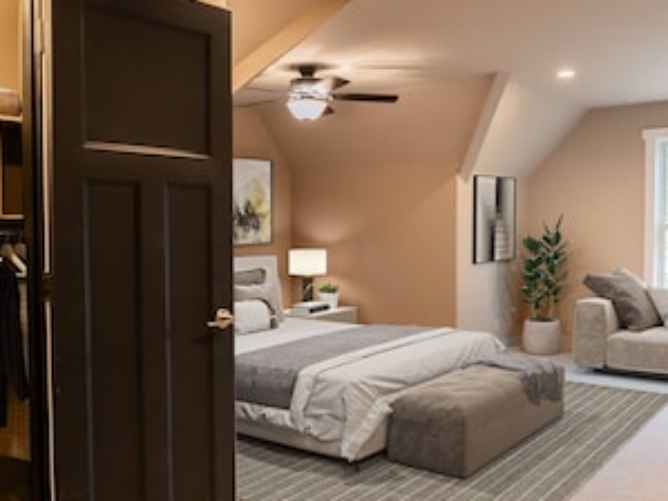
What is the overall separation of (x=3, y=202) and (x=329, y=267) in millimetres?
5144

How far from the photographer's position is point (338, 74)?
5666mm

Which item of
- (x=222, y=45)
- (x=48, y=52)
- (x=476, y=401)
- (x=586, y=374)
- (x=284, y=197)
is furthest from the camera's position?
(x=284, y=197)

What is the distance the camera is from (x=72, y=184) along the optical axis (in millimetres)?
2212

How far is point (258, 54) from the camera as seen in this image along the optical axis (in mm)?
4056

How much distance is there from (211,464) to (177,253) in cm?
83

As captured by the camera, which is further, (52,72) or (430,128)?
(430,128)

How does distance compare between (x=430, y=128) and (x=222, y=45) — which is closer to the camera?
(x=222, y=45)

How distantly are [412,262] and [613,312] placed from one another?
1879mm

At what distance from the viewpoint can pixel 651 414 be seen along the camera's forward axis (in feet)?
16.5

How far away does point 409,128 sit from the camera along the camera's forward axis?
6.69m

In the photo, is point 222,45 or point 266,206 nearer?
point 222,45

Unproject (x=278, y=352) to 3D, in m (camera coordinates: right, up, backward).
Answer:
(-0.36, -0.63, -4.41)

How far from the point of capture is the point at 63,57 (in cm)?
216

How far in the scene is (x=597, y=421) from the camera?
15.8 ft

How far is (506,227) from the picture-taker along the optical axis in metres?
7.57

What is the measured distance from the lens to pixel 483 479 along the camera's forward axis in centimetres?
371

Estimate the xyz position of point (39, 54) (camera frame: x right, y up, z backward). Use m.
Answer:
(-0.93, 0.61, -2.16)

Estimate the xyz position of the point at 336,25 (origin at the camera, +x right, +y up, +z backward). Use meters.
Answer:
(0.00, 1.34, -4.22)

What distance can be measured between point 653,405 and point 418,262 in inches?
101

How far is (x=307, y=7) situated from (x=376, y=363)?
2047 mm

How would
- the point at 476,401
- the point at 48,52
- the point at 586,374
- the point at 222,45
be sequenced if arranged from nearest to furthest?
the point at 48,52 < the point at 222,45 < the point at 476,401 < the point at 586,374

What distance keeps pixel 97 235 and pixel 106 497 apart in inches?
35.0
